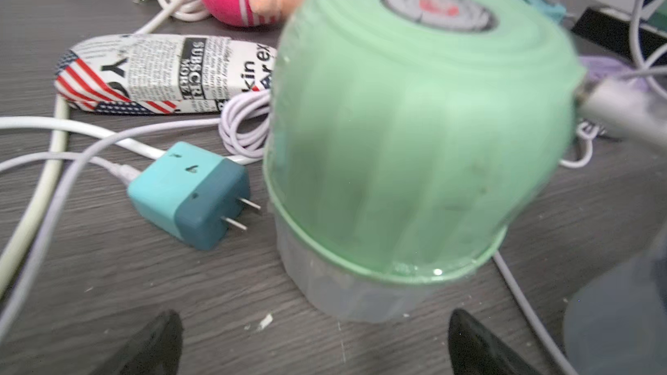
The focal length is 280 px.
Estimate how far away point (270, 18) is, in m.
0.281
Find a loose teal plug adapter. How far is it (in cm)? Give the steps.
Location: (190, 194)
Opposite edges: (152, 163), (232, 219)
Span in pixels = √((232 - 152)² + (219 - 163)²) = 98 px
True span ≈ 4.6 cm
Distance from the camera = focal length × true span / span in pixels = 280 × 4.6 / 98 = 13.1 cm
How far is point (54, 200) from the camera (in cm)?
14.3
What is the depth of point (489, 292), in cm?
13.6
